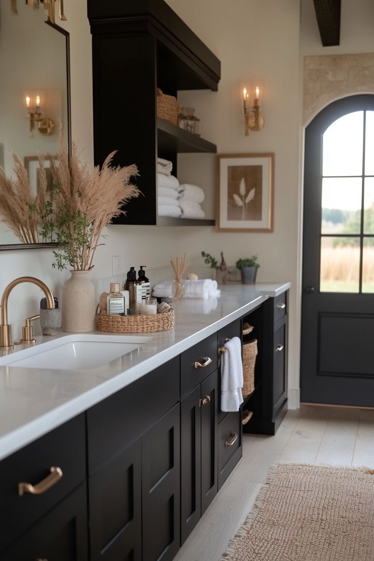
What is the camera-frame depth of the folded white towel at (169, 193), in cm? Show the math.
Edges: (157, 191), (178, 194)
True span parallel to the image plane ≈ 11.9 cm
Apparent span = √((178 - 157)² + (194 - 191)²) = 21 px
Focal length ≈ 640 px
Depth = focal length × true span / apparent span = 640 × 11.9 / 21 = 362.7 cm
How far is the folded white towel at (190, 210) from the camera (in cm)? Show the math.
Edges: (181, 210), (203, 211)
True span parallel to the image plane ≈ 14.0 cm
Apparent span = √((203 - 181)² + (211 - 210)²) = 22 px
Depth = focal length × true span / apparent span = 640 × 14.0 / 22 = 407.3 cm
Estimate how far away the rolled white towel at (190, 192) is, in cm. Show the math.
Edges: (178, 190), (204, 196)
True span parallel to the image plane ≈ 16.9 cm
Apparent span = √((204 - 178)² + (196 - 190)²) = 27 px
Depth = focal length × true span / apparent span = 640 × 16.9 / 27 = 400.6 cm
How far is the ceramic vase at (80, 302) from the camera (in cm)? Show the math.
Edges: (78, 270), (78, 333)
True span parallel to the image plane ≈ 25.5 cm
Apparent span = 333 - 270 = 63 px
Depth = focal length × true span / apparent span = 640 × 25.5 / 63 = 259.0 cm
